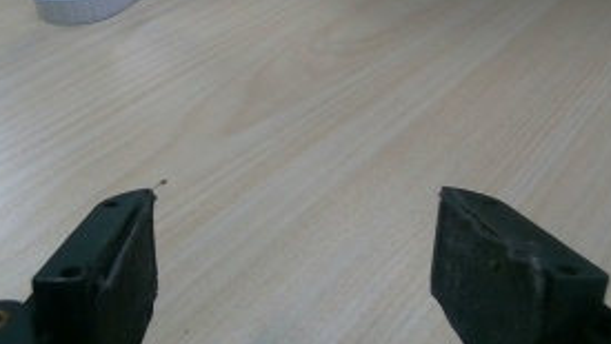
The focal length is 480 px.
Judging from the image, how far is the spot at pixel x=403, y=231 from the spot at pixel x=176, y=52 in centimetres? Between the spot at pixel x=403, y=231 and the spot at pixel x=176, y=52, the distance is 15.3 centimetres.
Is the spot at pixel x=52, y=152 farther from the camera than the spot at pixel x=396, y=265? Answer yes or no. yes
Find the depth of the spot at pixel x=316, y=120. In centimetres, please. Along the camera's viewing axis, the spot at pixel x=316, y=120 is 20.5 centimetres out.
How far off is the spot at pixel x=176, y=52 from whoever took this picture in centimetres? Relative to the camera, the spot at pixel x=176, y=52 sits at a depth of 24.6 centimetres.
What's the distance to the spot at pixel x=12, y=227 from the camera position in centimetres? By my estimate, the spot at pixel x=12, y=227 is 15.9 centimetres from the camera.
